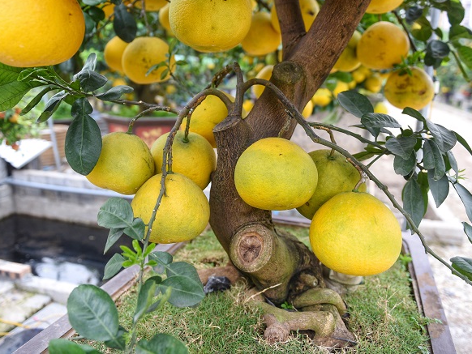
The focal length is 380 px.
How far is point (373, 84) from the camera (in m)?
2.162
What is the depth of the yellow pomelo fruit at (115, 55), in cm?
134.8
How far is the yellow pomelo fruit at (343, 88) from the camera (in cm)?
202.7
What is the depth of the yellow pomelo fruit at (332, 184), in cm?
86.3
